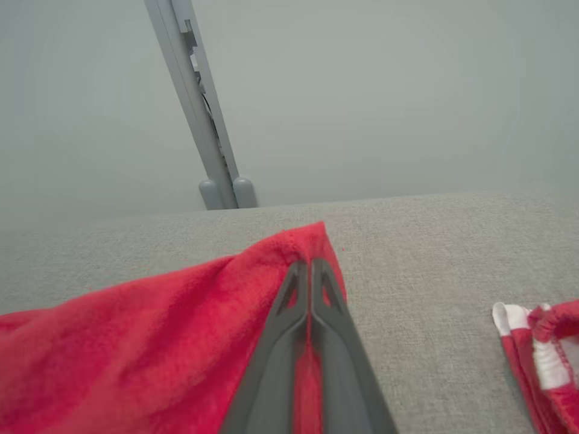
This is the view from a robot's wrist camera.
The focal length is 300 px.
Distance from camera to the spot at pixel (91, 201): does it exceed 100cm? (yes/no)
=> no
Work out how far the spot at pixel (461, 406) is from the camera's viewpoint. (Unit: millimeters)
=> 124mm
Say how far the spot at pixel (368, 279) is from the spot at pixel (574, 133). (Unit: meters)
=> 0.593m
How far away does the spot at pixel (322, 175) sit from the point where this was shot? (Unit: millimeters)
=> 607mm
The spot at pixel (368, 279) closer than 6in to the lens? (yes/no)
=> no
